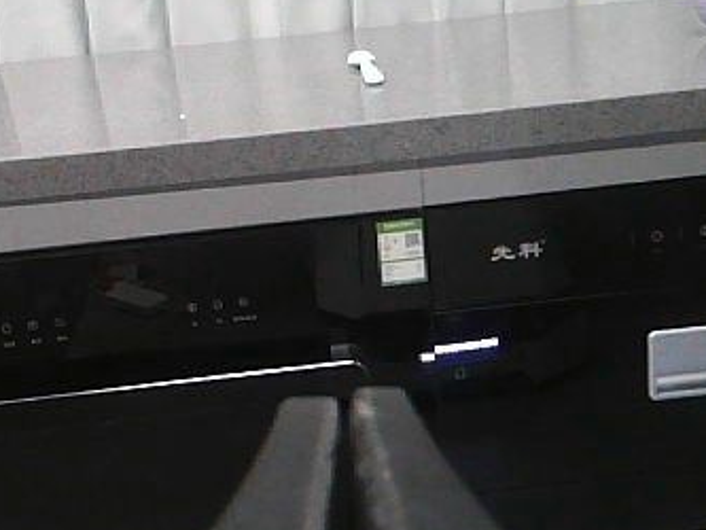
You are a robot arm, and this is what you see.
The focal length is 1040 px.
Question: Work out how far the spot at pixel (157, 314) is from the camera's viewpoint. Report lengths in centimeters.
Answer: I'd estimate 99.4 cm.

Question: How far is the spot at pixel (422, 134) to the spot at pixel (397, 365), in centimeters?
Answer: Approximately 23.5 cm.

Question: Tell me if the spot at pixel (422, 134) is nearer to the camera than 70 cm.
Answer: no

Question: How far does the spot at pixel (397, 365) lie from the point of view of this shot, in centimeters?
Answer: Close to 103.1 cm.

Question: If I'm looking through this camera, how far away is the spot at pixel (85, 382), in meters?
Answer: The depth is 1.009 m.

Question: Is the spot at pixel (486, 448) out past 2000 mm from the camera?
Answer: no

